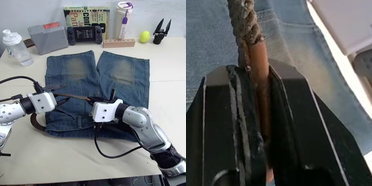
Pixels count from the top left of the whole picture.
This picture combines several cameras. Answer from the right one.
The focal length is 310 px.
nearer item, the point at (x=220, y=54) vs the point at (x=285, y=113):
The point at (x=285, y=113)
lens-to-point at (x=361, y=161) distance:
6.6 cm
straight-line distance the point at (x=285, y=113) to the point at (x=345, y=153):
1.4 cm
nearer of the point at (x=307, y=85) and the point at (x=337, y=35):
The point at (x=307, y=85)
